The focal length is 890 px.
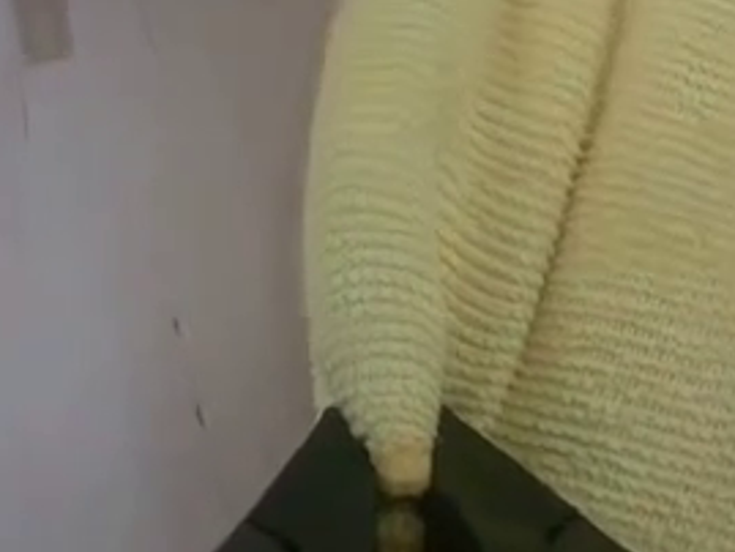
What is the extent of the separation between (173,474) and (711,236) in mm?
77

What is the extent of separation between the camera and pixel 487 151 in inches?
4.58

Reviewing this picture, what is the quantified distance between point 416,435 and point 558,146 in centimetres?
4.5

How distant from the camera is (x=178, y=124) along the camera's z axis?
130 mm

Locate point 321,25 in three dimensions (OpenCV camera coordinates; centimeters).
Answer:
(-0.7, -3.7, 13.3)

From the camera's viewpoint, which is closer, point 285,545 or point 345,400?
point 285,545

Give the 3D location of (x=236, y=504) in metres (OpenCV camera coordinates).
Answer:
(-0.018, 0.031, 0.117)

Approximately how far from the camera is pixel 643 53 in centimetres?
12.4

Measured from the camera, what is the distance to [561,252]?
117 mm

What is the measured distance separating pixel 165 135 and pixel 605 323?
67mm

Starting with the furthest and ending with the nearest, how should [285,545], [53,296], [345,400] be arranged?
[53,296]
[345,400]
[285,545]

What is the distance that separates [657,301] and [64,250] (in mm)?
82

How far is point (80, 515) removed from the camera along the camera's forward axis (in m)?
0.118

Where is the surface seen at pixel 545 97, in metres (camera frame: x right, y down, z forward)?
(0.023, -0.023, 0.119)

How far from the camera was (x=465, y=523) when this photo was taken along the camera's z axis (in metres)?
0.074

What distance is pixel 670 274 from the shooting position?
11.7 cm

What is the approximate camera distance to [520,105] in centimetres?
11.8

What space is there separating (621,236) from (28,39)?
9.3 cm

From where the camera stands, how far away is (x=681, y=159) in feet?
0.396

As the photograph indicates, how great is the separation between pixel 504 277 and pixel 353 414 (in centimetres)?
2.8

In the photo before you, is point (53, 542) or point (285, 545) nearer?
point (285, 545)

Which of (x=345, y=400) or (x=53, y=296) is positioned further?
(x=53, y=296)

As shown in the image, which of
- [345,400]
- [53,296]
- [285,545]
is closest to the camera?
[285,545]
